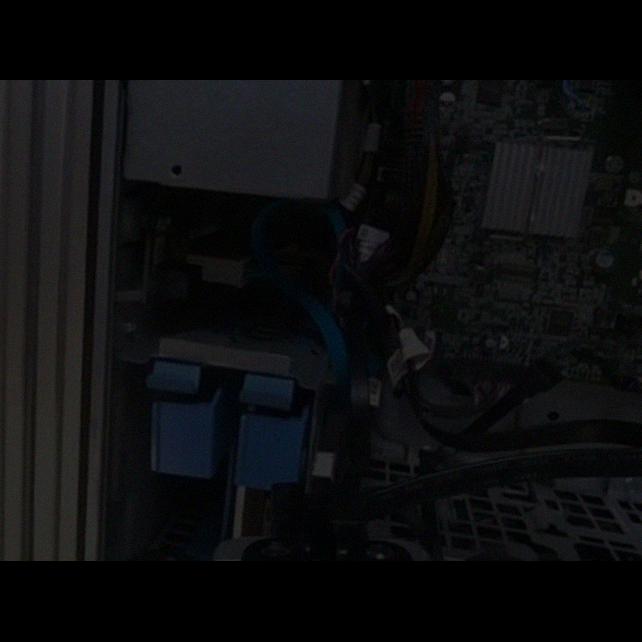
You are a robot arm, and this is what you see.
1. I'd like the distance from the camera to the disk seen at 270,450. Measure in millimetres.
Around 214 millimetres
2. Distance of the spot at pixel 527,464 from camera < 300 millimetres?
Yes
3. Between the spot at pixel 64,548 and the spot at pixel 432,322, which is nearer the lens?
The spot at pixel 432,322
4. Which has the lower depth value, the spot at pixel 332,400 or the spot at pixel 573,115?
The spot at pixel 332,400
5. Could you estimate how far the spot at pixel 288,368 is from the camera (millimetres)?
Around 207 millimetres
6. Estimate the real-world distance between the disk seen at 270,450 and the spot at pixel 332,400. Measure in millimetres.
Around 40 millimetres
